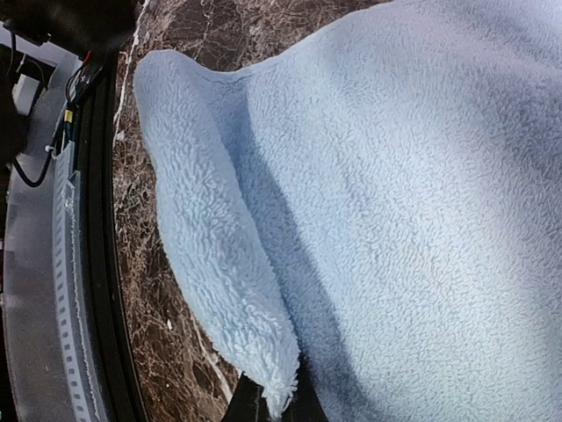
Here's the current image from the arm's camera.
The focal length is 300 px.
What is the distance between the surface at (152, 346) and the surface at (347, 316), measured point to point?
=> It's about 11.3 centimeters.
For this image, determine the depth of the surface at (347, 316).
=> 8.1 centimeters, roughly.
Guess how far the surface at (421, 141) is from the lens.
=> The camera is 7.8 centimeters from the surface at (421, 141).
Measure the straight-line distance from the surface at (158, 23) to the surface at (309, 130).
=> Roughly 21.4 centimeters in a straight line.
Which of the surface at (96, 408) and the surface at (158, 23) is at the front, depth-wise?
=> The surface at (96, 408) sits closer.
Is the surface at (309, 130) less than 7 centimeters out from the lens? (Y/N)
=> N.
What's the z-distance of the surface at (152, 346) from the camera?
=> 14.2 centimeters or so.
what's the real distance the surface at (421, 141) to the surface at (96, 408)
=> Approximately 24.7 centimeters.
